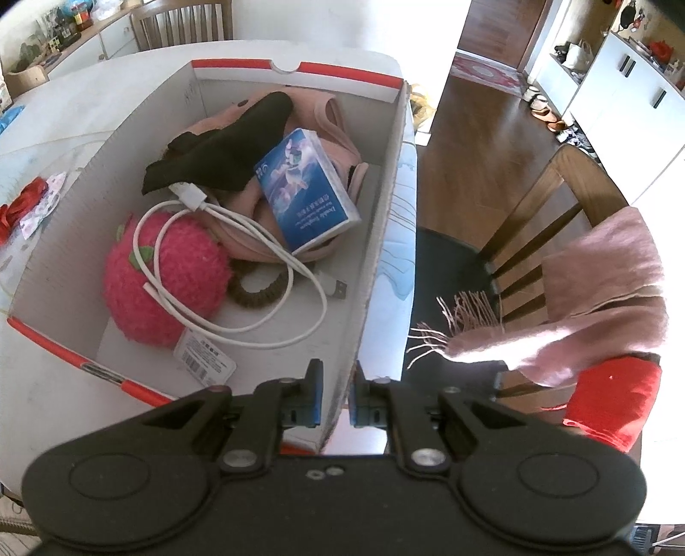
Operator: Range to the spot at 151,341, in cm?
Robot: About 19 cm.
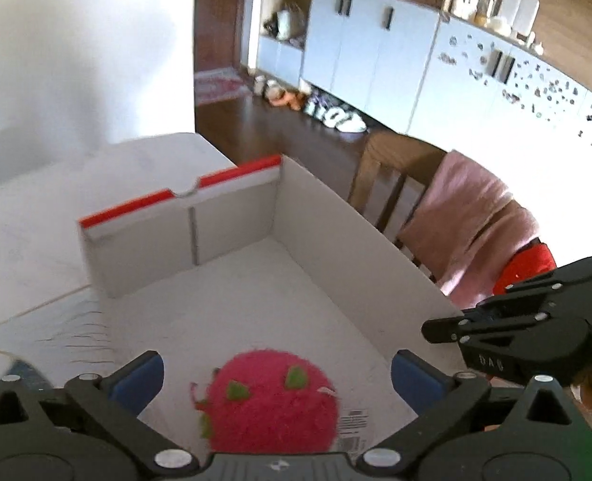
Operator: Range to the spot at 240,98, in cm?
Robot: About 257 cm.
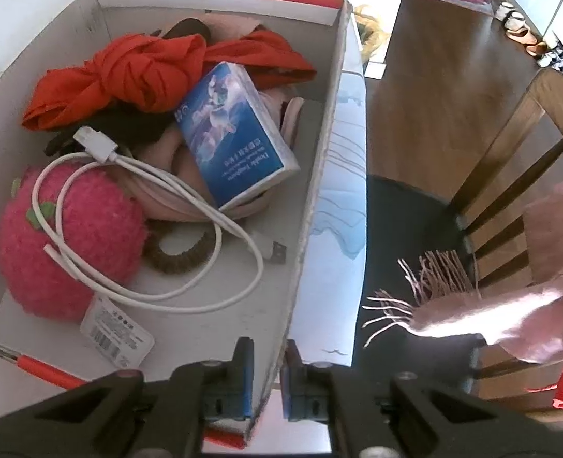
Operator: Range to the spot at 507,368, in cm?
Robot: About 47 cm.
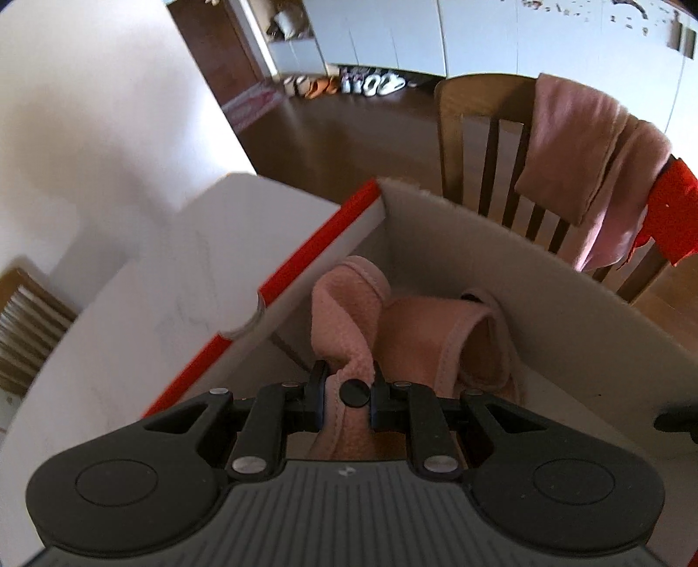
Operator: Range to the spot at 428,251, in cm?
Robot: About 20 cm.
